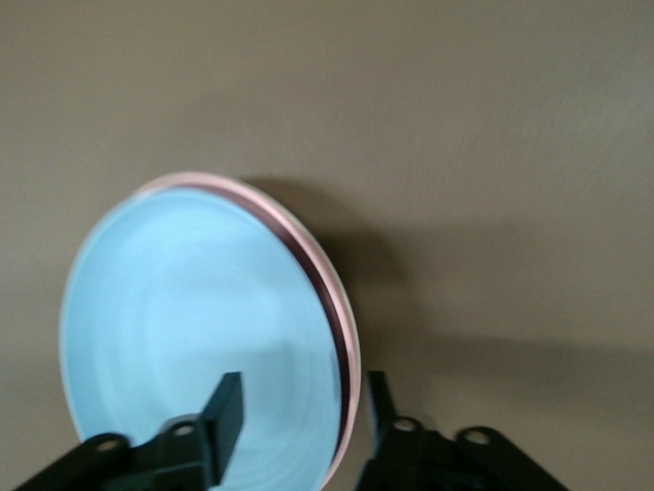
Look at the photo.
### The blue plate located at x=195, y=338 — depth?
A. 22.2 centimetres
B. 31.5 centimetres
A. 22.2 centimetres

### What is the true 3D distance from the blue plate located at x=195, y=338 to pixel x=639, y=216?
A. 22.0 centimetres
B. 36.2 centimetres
A. 22.0 centimetres

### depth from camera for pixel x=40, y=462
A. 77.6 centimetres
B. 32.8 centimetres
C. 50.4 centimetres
B. 32.8 centimetres

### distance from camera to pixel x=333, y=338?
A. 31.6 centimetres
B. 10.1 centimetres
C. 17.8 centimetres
C. 17.8 centimetres

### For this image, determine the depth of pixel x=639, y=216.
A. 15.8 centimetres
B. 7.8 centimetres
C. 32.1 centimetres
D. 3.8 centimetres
A. 15.8 centimetres

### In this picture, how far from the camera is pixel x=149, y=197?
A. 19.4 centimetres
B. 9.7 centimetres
A. 19.4 centimetres

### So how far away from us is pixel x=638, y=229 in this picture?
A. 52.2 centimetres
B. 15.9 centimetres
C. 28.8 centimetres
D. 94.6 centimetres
B. 15.9 centimetres

